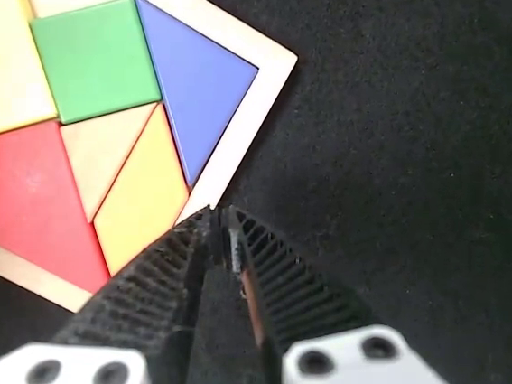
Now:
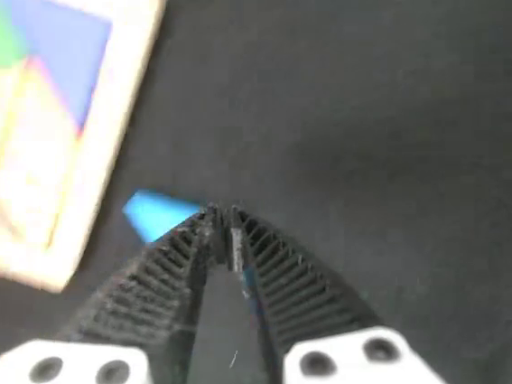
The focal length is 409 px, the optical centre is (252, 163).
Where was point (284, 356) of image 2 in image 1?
on the gripper
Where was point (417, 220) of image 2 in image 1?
[500, 311]
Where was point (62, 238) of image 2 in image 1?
hidden
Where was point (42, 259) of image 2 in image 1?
hidden
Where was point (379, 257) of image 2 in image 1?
[458, 346]
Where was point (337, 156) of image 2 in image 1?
[430, 238]
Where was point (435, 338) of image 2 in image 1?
out of view
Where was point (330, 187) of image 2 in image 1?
[418, 268]
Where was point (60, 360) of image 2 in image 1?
on the gripper
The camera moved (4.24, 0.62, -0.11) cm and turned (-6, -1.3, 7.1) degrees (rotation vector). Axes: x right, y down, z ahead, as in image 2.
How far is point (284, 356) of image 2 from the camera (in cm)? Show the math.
Match in image 1: it moves with the camera, so can't triangulate
Estimated depth ≈ 7.7 cm
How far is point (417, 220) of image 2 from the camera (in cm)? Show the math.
Match in image 1: (500, 311)
Lens distortion: small
Without the rotation = (500, 311) rotated by (6, 1.3, -7.1) degrees = (519, 235)
Parallax in x = 519 - 417 = 102 px
Pixels from centre = 519 - 252 = 267 px
Depth = (focal length · move right - pixels from centre · move ahead) / parallax = (409 · 4.24 - 267 · (-0.11)) / 102 = (1734.16 - (-29.37)) / 102 = 1763.53 / 102 = 17.3 cm
